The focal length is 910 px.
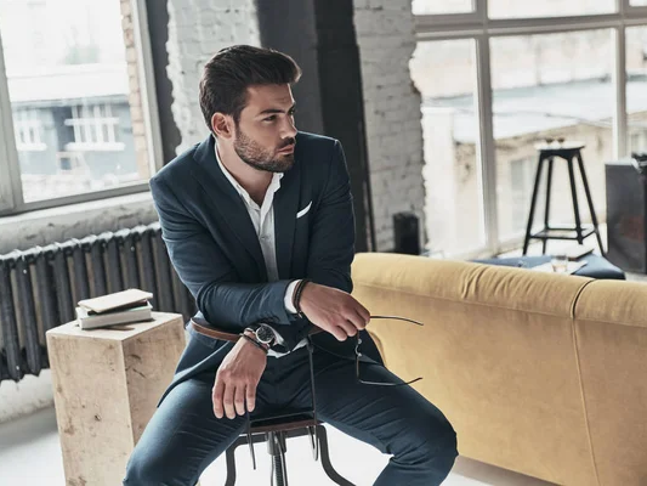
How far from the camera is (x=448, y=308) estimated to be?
2.79 meters

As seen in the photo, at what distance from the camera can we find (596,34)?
764 centimetres

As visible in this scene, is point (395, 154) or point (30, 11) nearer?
point (30, 11)

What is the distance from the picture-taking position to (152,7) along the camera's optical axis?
484 cm

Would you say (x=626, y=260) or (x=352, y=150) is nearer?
(x=352, y=150)

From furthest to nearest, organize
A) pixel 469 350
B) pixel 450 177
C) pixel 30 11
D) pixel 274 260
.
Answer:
pixel 450 177, pixel 30 11, pixel 469 350, pixel 274 260

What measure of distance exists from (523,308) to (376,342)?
2.31ft

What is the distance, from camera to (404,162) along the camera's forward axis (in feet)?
18.5

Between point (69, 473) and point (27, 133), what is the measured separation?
1.99m

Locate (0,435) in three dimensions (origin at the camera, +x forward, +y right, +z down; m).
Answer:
(3.95, -1.39, 0.83)

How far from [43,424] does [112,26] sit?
2062mm

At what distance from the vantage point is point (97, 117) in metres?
4.70

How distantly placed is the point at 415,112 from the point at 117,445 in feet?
11.1

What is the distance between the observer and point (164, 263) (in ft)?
14.6

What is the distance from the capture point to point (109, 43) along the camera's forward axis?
4754mm

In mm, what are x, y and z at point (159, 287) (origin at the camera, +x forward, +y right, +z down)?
(4457, -799, 216)

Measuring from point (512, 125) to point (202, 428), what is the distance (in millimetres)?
5272

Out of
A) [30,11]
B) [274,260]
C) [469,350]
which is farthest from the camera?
[30,11]

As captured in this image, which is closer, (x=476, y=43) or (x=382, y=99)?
(x=382, y=99)

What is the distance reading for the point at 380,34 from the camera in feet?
17.7

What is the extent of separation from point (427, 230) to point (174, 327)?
3493 millimetres

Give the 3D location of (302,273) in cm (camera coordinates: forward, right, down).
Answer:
(230, -5, 8)

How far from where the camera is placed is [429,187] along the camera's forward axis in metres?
6.24
